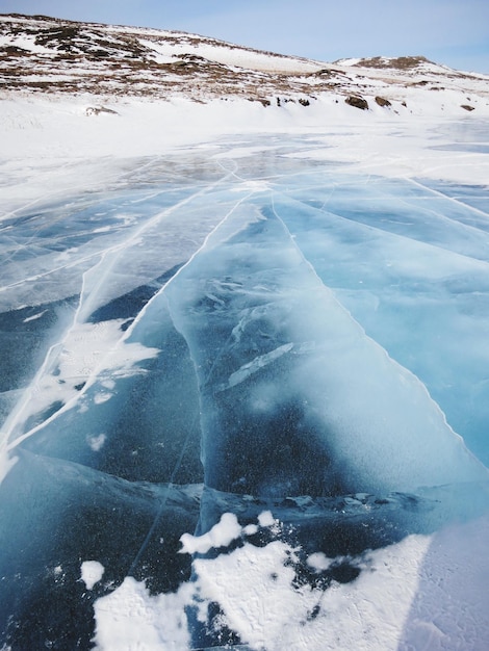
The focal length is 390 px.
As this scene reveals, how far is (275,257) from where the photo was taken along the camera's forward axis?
351 centimetres

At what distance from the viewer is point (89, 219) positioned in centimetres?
473

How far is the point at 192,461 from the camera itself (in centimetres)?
158

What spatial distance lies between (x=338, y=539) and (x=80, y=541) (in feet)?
2.85

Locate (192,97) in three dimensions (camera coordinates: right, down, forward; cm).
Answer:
(-272, -1206, 2033)

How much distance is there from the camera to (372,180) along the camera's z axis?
619 cm

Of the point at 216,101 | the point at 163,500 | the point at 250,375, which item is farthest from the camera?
the point at 216,101

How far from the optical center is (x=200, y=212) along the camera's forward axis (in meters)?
4.84

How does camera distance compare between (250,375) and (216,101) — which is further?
(216,101)

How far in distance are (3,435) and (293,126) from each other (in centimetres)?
1915

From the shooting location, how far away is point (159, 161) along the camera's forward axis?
8.77 metres

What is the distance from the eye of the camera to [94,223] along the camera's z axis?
462 centimetres

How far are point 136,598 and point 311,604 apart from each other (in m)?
0.52

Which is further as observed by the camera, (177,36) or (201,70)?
(177,36)

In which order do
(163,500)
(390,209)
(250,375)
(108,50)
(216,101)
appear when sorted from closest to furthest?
1. (163,500)
2. (250,375)
3. (390,209)
4. (216,101)
5. (108,50)

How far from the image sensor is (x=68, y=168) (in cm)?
817

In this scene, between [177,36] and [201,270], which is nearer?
[201,270]

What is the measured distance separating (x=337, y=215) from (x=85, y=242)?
284cm

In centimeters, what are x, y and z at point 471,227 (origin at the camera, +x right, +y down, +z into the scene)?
(233, -101, 394)

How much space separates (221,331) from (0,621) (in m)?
1.69

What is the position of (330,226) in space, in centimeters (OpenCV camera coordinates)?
(94, -109, 421)

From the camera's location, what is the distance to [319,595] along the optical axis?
1.13 m

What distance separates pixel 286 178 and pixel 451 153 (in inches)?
179
